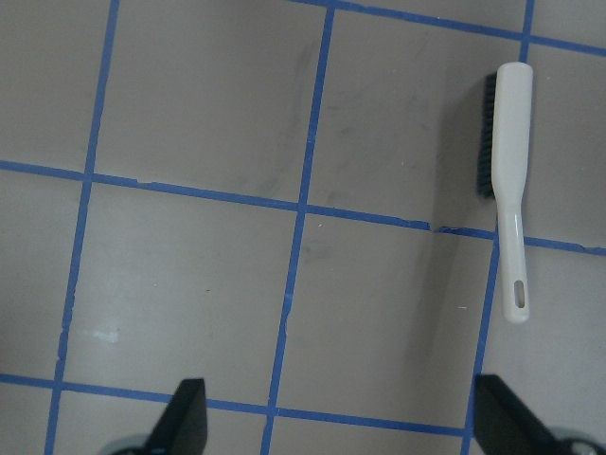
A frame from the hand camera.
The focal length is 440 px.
**Question:** Can you estimate how long the handle @ (514, 282) is? Reply in plain English.
**Answer:** The true length of the handle @ (514, 282), not its pixel size, is 12.4 centimeters.

**Question:** What distance is the handle @ (514, 282) from the camera at? Reply in plain English.
**Answer:** The distance from the camera to the handle @ (514, 282) is 45.3 centimeters.

